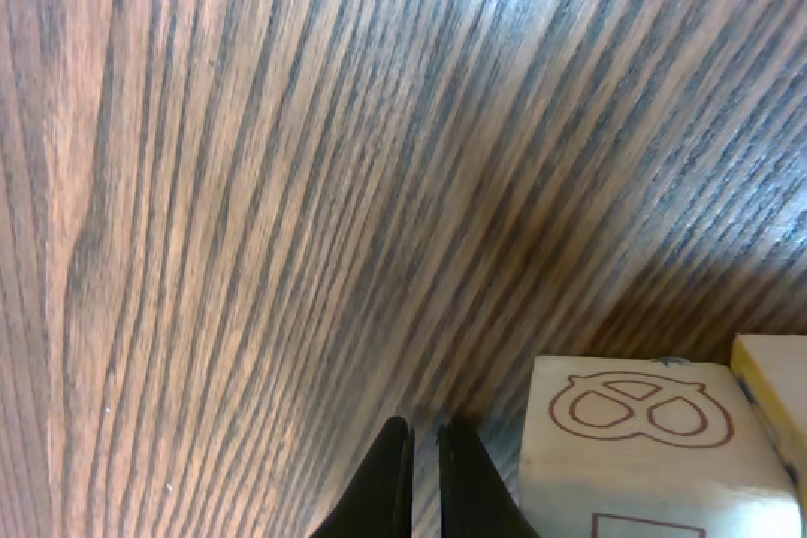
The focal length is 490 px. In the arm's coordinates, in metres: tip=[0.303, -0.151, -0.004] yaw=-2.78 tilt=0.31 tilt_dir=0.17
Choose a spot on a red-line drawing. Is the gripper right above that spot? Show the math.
Red-line drawing: pixel (628, 405)
Where the gripper would land: (426, 425)
Gap right in the image ≈ 0.034 m
Gap up in the image ≈ 0.023 m
Image right, in the arm's axes = (cos(yaw), sin(yaw)) = (cos(-2.78), sin(-2.78)) = (-0.935, -0.354)
Image up, in the arm's axes = (-sin(yaw), cos(yaw)) = (0.354, -0.935)
Move = gap right × image right + gap up × image up = 0.034 × (-0.935, -0.354) + 0.023 × (0.354, -0.935) = (-0.024, -0.034) m
Target = tip + move = (0.303, -0.151) + (-0.024, -0.034) = (0.279, -0.185) m
Distance to move = √((-0.024)² + (-0.034)²) = 0.042 m
Lined up (within 0.02 m)? 0.042 ≥ 0.02, so no
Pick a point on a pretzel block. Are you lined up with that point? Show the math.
Pretzel block: pixel (652, 464)
Where the gripper would land: (426, 425)
Gap right in the image ≈ 0.036 m
Gap up in the image ≈ 0.023 m (measured in the arm's xy plane; from this camera angle, the point appears below the landing spot)
Image right, in the arm's axes = (cos(yaw), sin(yaw)) = (cos(-2.78), sin(-2.78)) = (-0.935, -0.354)
Image up, in the arm's axes = (-sin(yaw), cos(yaw)) = (0.354, -0.935)
Move = gap right × image right + gap up × image up = 0.036 × (-0.935, -0.354) + 0.023 × (0.354, -0.935) = (-0.026, -0.034) m
Target = tip + move = (0.303, -0.151) + (-0.026, -0.034) = (0.277, -0.185) m
Distance to move = √((-0.026)² + (-0.034)²) = 0.043 m
Lined up (within 0.02 m)? 0.043 ≥ 0.02, so no
